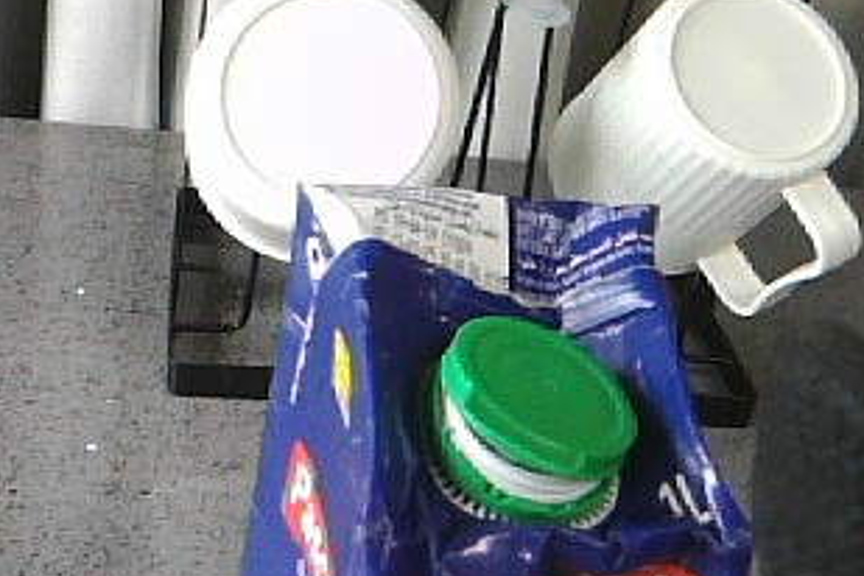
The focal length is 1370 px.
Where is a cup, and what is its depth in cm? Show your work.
Pixel: (717, 118)
Edges: (619, 53), (856, 226)
Size in pixels = sqrt((856 - 619)^2 + (226 - 53)^2) = 293 px
Actual size: about 9.6 cm
Depth = focal length * actual size / size in pixels = 1370 * 9.6 / 293 = 44.9 cm
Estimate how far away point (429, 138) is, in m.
0.43
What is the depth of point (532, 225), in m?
0.24
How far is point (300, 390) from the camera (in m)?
0.24
